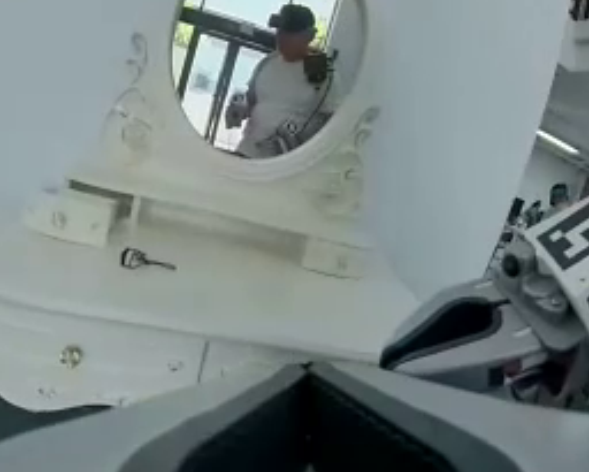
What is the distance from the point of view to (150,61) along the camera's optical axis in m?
0.754

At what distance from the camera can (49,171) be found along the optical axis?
0.844 metres

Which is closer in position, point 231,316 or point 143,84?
point 231,316

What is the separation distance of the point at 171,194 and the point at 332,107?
0.502 metres

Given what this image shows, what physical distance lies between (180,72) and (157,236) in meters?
0.424

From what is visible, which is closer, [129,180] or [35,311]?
[35,311]

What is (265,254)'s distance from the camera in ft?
2.833

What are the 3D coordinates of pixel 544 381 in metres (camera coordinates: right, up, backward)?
(0.181, -0.109, -0.215)

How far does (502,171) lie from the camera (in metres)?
1.125

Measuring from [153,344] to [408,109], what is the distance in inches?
35.64

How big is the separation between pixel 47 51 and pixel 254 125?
0.607 meters

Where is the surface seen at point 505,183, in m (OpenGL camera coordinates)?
(0.770, 0.183, -1.144)

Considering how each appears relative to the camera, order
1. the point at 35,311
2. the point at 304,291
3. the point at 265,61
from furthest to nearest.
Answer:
1. the point at 265,61
2. the point at 304,291
3. the point at 35,311

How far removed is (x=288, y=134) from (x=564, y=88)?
3.913 m

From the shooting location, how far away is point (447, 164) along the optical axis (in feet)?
3.479

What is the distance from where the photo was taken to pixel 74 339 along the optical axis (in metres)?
0.489

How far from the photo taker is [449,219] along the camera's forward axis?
1135 mm

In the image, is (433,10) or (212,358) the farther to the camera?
(433,10)

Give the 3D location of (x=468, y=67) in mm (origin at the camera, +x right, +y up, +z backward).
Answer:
(557, 528, -959)

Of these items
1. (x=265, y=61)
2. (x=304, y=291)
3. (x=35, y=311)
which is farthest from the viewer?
(x=265, y=61)

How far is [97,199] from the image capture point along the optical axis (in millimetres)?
688

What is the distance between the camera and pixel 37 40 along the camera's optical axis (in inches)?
28.02

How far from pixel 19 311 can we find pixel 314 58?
890mm
